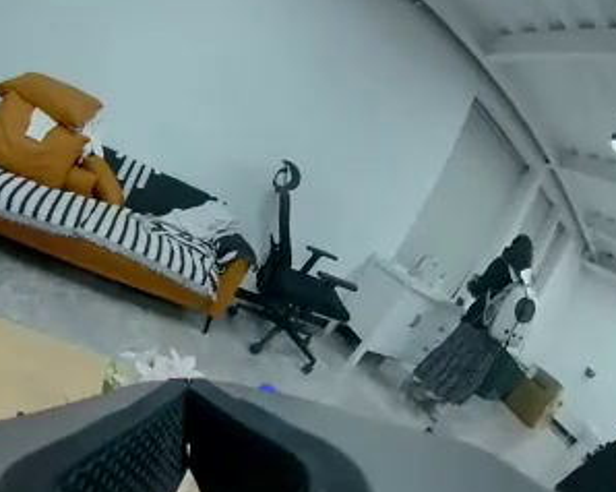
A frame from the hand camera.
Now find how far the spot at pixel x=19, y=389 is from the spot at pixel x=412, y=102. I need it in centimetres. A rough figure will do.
Approximately 281 centimetres.
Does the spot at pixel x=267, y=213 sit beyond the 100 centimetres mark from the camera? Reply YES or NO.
YES
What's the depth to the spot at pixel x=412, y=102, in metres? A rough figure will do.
It's 2.43 metres away.
